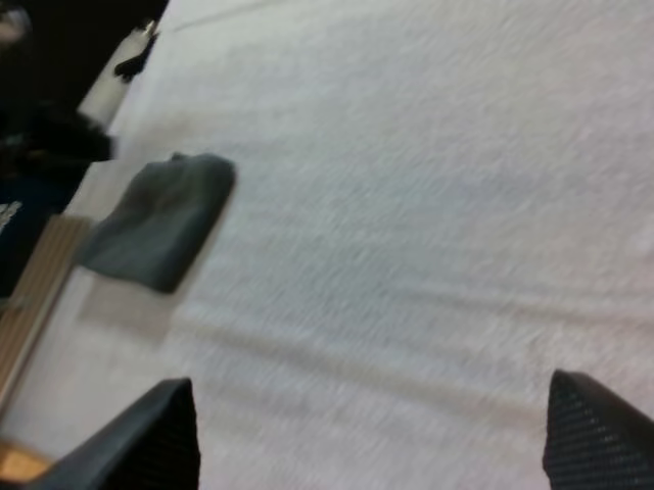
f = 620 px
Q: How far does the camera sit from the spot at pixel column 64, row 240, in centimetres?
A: Somewhere near 77.8 cm.
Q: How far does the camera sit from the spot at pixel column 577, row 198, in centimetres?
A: Somewhere near 45.7 cm.
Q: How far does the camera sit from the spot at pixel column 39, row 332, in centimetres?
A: Somewhere near 72.5 cm.
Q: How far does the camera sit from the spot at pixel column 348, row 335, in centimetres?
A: Somewhere near 50.6 cm.
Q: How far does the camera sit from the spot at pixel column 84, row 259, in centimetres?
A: Somewhere near 71.6 cm.
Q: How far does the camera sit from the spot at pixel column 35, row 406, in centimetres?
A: Somewhere near 66.5 cm.
